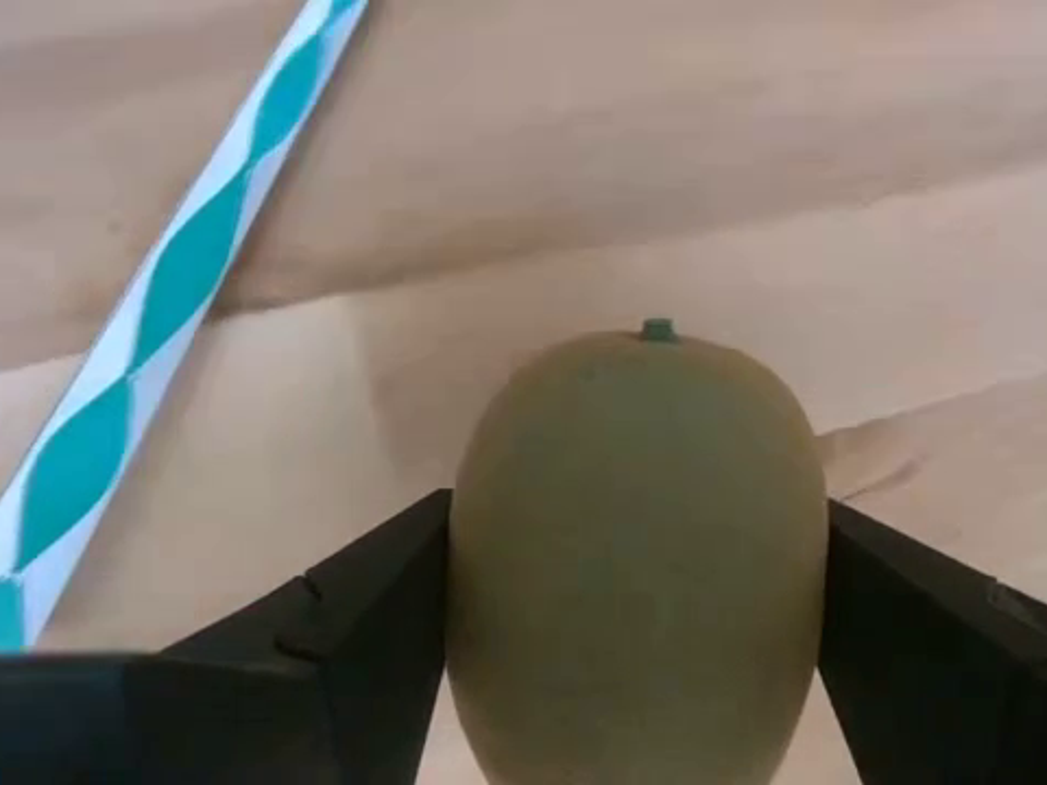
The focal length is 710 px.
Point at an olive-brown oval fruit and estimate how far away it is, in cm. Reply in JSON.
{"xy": [640, 524], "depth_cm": 7.7}
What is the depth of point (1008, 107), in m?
0.132
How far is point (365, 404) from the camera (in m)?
0.120
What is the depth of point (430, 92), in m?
0.113
